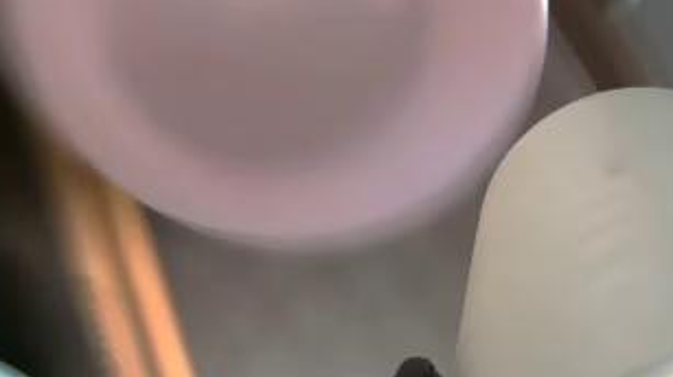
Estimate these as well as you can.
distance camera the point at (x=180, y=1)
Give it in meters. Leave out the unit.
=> 0.189
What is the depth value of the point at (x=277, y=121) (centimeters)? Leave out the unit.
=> 20.0
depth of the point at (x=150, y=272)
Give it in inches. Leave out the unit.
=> 7.7
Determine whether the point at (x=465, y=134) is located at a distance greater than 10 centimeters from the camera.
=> Yes.
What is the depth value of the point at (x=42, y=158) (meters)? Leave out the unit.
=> 0.190
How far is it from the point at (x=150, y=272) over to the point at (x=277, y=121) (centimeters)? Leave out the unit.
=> 5.2
